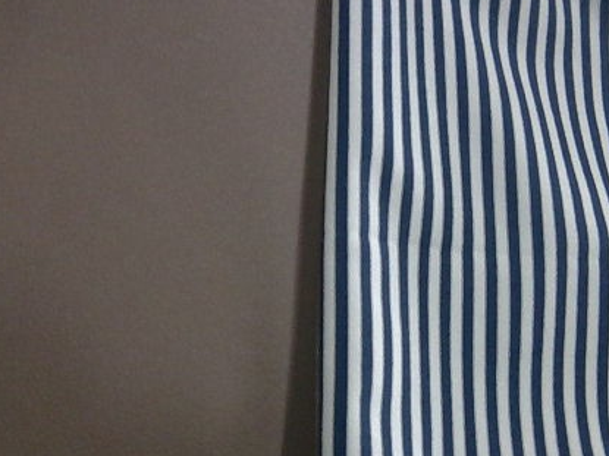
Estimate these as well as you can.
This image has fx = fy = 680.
[INFO] the point at (285, 27) camera range: 0.186 m.
[INFO] distance between the point at (47, 16) and the point at (285, 27): 0.059 m.
[INFO] the point at (219, 445) depth (from camera): 0.156 m.
[INFO] front-most of the point at (241, 383), the point at (583, 54): The point at (241, 383).
[INFO] the point at (47, 16) observed depth: 0.169 m.
[INFO] the point at (241, 383)–the point at (168, 308) distance: 0.025 m.
[INFO] distance camera to the point at (191, 163): 0.170 m.
